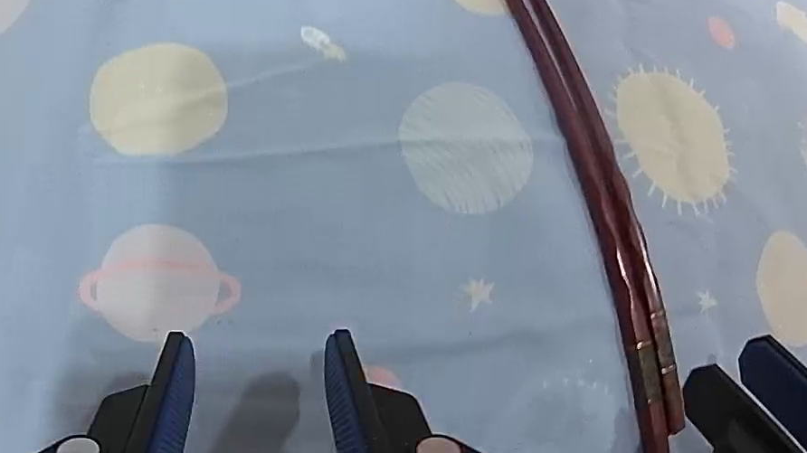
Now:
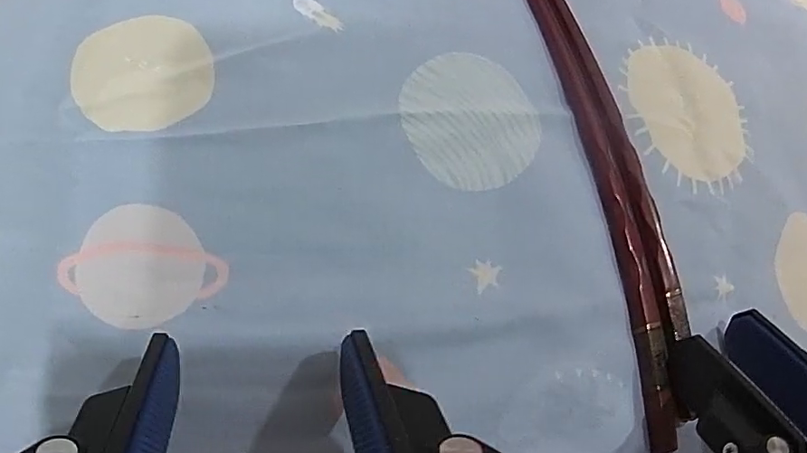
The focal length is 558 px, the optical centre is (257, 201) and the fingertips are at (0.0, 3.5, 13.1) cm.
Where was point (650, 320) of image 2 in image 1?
[641, 339]
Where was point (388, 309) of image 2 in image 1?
[387, 324]
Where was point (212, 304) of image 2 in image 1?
[226, 318]
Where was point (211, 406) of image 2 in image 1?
[224, 413]
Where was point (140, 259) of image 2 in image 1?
[155, 276]
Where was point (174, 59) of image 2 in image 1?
[187, 86]
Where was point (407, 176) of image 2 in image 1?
[406, 200]
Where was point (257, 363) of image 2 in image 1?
[267, 372]
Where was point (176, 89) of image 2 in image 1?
[190, 115]
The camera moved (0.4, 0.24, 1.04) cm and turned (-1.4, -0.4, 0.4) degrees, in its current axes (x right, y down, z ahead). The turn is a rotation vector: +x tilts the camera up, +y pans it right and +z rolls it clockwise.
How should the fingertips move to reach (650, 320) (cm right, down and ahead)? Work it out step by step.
In image 1: (641, 339)
Lens distortion: too large to triangulate
Estimated depth: about 13.1 cm
Right of the camera: about 11.5 cm
Down from the camera: about 3.5 cm
From the fingertips = (right, down, depth) - fingertips = (11.5, 3.5, 13.1) - (0.0, 3.5, 13.1) = (11.5, 0.0, 0.0) cm
Would the fingertips close on that exact spot? no
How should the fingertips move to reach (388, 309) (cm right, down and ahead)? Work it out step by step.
In image 1: (387, 324)
Lens distortion: small
Without the rotation = (387, 324) rotated by (1.4, 0.4, -0.4) degrees = (391, 309)
Shift in x = 391 - 388 = 3 px, too small to triangulate
Estimated depth: about 13.9 cm
Right of the camera: about 3.4 cm
Down from the camera: about 2.8 cm
From the fingertips = (right, down, depth) - fingertips = (3.4, 2.8, 13.9) - (0.0, 3.5, 13.1) = (3.4, -0.7, 0.8) cm
Would the fingertips close on that exact spot? maybe
